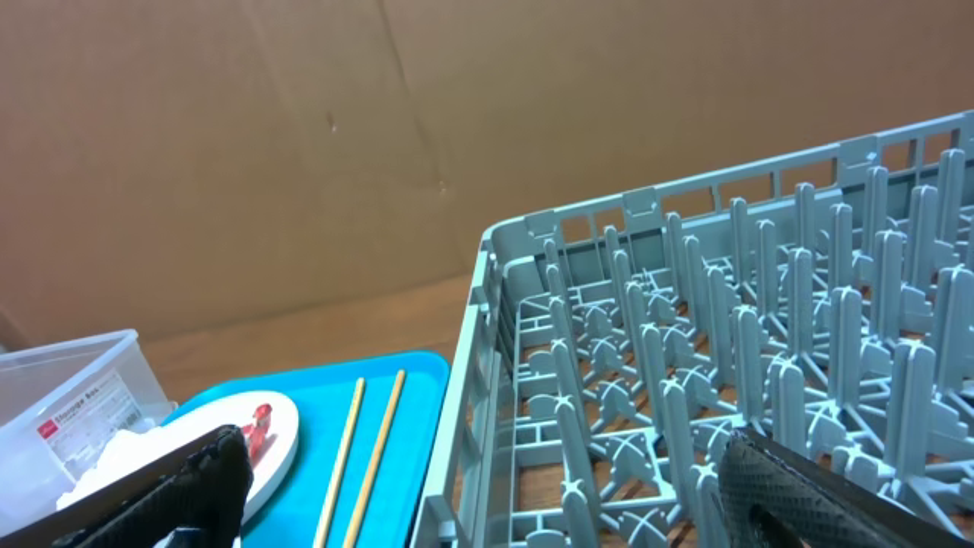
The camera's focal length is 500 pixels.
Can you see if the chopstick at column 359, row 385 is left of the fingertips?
yes
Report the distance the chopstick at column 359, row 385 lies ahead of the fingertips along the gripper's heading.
0.304 m
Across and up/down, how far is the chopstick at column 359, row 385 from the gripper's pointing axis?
left 0.117 m / down 0.218 m
